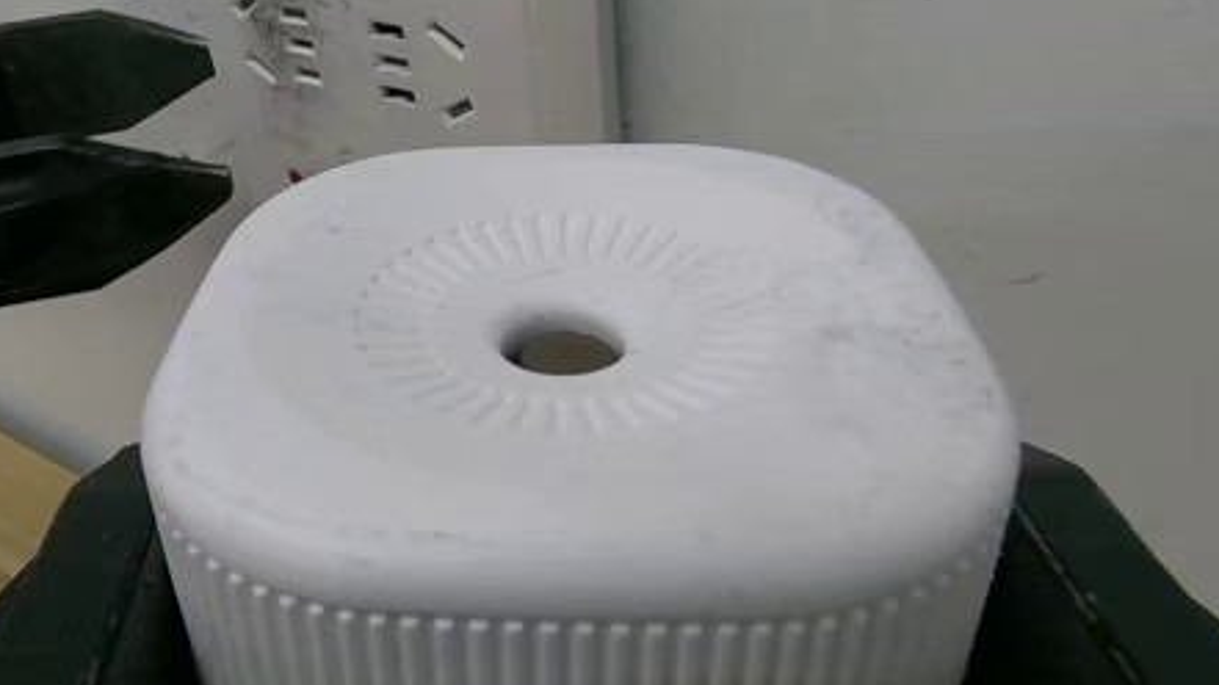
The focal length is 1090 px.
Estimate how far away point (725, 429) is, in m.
0.066
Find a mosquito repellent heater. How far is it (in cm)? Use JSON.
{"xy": [581, 528], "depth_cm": 5.9}
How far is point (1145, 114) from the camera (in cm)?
17.0
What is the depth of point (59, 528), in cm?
7.7
